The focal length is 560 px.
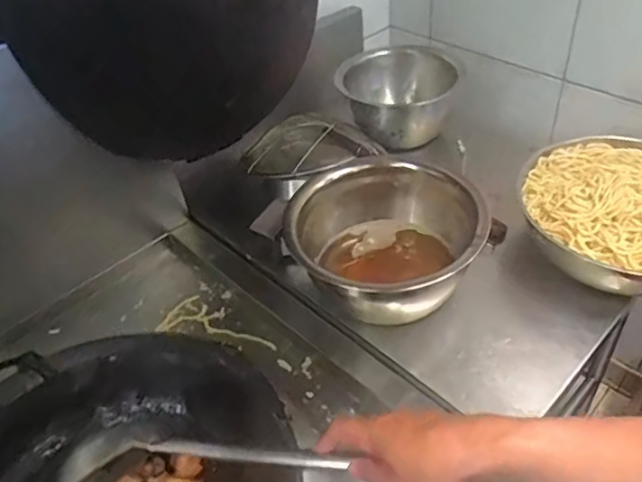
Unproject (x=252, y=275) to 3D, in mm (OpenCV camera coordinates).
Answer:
(-126, 64, 1034)

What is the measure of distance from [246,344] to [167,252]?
31.1cm

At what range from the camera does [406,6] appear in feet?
4.781

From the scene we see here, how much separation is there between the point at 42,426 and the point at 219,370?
255 mm

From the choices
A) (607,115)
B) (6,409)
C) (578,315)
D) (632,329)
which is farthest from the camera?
(632,329)

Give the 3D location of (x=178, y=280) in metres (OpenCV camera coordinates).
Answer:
(-0.279, 0.078, 1.121)

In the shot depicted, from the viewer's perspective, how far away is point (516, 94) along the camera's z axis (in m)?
1.335

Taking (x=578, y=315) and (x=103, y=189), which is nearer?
(x=578, y=315)

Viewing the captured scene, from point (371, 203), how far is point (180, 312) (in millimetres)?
401

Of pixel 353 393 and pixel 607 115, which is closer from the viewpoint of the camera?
pixel 353 393

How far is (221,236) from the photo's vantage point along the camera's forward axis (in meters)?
1.114

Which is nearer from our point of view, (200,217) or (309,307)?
(309,307)

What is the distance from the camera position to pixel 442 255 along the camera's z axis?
3.269 feet

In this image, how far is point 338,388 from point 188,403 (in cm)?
24.1

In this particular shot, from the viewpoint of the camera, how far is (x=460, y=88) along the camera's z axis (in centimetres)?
139.7

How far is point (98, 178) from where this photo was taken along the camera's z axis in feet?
3.547

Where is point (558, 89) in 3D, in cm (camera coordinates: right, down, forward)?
(54.6, -34.7, 124.9)

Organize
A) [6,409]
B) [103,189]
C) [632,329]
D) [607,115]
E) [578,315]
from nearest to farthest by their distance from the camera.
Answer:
[6,409]
[578,315]
[103,189]
[607,115]
[632,329]

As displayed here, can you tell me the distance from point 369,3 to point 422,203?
812 millimetres

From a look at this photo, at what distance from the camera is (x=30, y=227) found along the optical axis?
107.7 cm

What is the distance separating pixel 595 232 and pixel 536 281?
0.142 m

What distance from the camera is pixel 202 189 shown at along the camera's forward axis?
1.131 m

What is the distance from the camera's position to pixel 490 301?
94.1 centimetres
